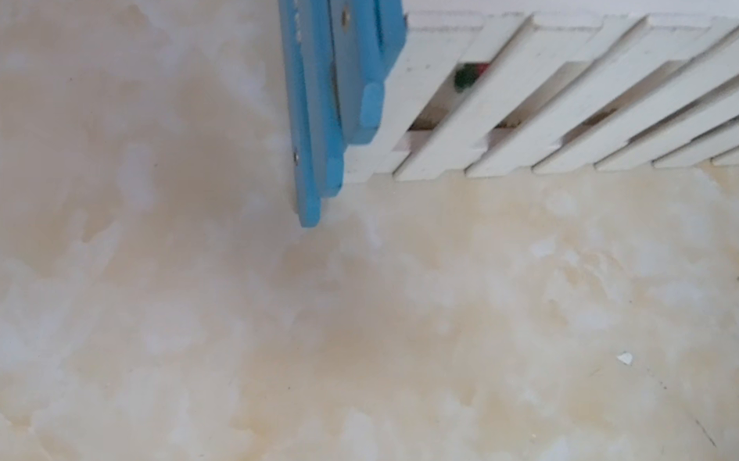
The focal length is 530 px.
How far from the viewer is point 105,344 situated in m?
0.181

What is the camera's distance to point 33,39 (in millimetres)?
200

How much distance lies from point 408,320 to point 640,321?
107mm

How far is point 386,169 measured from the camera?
0.718 feet

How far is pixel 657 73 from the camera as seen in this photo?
18.3 cm

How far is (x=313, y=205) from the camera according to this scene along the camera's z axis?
194 millimetres

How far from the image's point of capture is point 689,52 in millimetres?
165

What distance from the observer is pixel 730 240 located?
26.8cm

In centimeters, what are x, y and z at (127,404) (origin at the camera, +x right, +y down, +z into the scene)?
(-8.8, 5.9, 17.8)

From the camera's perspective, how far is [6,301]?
175 millimetres

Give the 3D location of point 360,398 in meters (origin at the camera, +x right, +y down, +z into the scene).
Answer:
(-0.004, 0.062, 0.203)

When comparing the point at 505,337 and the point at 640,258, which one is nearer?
the point at 505,337

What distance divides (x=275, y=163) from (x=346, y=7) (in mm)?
93

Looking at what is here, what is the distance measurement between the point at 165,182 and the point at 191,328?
0.179ft

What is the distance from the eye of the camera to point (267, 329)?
19.9cm

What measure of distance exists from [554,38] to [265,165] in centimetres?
11.4

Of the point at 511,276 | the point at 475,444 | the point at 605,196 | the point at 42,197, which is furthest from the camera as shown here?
the point at 605,196

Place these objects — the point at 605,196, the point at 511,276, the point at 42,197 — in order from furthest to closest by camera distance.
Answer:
1. the point at 605,196
2. the point at 511,276
3. the point at 42,197

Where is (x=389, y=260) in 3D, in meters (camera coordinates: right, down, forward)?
(0.007, 0.012, 0.219)

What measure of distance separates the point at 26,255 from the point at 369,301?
13.1 centimetres

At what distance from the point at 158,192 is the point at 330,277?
0.244 feet

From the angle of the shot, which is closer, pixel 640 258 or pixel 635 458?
pixel 635 458

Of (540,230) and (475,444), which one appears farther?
(540,230)
